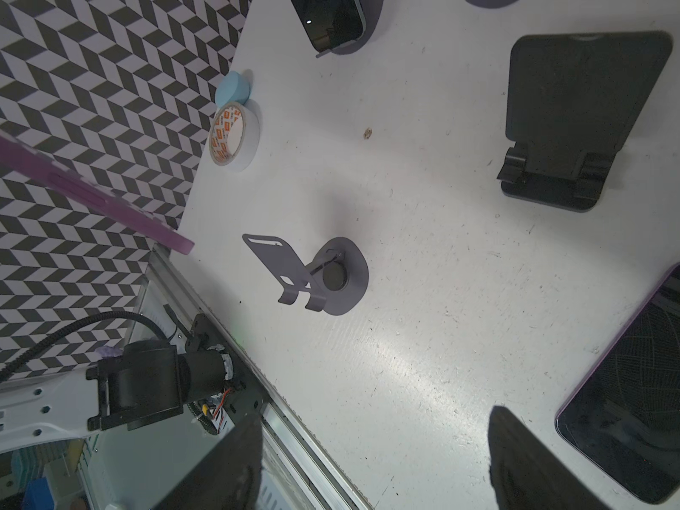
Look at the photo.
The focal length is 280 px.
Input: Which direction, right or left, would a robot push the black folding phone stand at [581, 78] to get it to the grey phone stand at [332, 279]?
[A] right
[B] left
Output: [B] left
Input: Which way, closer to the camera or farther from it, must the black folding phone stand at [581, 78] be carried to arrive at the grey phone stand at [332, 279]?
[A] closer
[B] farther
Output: [B] farther
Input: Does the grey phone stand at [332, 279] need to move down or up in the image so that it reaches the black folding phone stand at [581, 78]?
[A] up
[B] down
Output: [A] up
